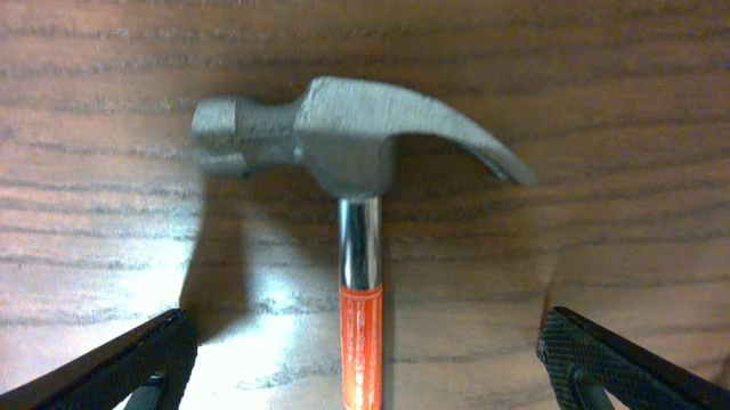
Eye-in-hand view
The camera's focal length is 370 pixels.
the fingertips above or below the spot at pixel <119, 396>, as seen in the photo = above
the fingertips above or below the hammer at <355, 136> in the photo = below
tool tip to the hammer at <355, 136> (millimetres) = 53
